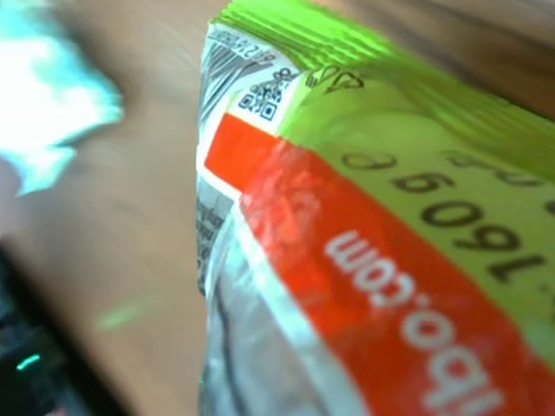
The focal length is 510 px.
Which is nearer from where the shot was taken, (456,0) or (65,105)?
(456,0)

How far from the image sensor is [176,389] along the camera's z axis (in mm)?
330

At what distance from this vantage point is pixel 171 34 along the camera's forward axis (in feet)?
0.677

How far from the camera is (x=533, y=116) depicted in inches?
4.30

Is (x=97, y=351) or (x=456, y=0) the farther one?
(x=97, y=351)

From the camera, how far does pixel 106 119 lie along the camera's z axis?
0.264m

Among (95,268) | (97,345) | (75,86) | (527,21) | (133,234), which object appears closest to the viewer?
(527,21)

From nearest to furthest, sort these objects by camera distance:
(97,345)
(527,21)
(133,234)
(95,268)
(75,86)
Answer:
1. (527,21)
2. (75,86)
3. (133,234)
4. (95,268)
5. (97,345)

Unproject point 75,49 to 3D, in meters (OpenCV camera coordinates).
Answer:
(-0.100, -0.079, 0.271)

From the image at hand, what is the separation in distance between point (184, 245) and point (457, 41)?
176 mm

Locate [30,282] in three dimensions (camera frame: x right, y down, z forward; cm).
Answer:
(-22.5, 6.9, 51.0)

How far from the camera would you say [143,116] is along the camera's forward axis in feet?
0.804

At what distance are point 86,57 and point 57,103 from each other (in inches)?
1.19

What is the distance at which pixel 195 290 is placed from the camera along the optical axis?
26.6 cm

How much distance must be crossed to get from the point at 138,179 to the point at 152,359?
13.4cm

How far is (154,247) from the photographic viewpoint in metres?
0.284

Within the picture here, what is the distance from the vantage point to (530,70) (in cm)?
10.7

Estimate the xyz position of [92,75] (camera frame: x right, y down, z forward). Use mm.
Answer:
(-89, -65, 264)

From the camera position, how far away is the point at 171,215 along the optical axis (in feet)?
0.846

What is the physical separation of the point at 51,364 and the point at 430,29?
1.425ft

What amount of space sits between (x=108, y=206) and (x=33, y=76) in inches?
3.33

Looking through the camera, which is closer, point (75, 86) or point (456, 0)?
point (456, 0)

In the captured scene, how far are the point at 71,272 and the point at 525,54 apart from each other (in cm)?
37.3
